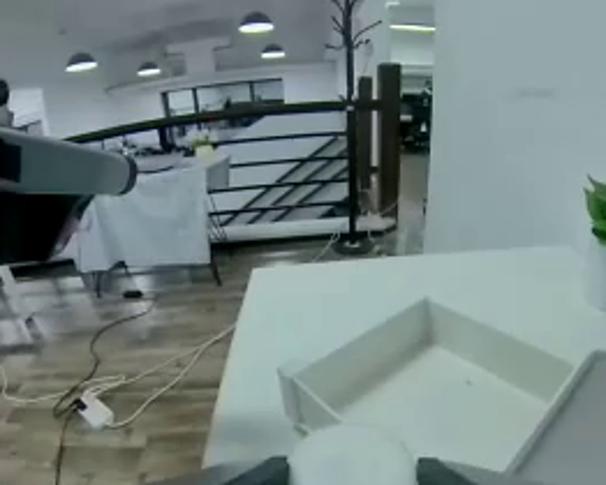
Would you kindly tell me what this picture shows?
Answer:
It shows an empty, open-topped white tray or drawer on a white surface, with a railing, a wooden-look floor and an office space behind it.
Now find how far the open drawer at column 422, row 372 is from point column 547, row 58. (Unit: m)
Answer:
0.74 meters
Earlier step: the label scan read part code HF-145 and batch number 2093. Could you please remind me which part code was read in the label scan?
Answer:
HF-145
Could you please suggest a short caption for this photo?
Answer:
Open white tray in a bright office
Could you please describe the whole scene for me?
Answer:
In the foreground, an empty white tray or drawer sits at a white surface, with part of a green plant at the right edge. To the left, cables and a white power strip lie on a wood-look floor, and a grey and black piece of equipment enters from the side. Behind them are a table covered with a pale cloth, a dark railing, a coat stand and dome-shaped hanging lamps.
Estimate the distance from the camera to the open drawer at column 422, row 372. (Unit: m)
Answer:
0.31 meters
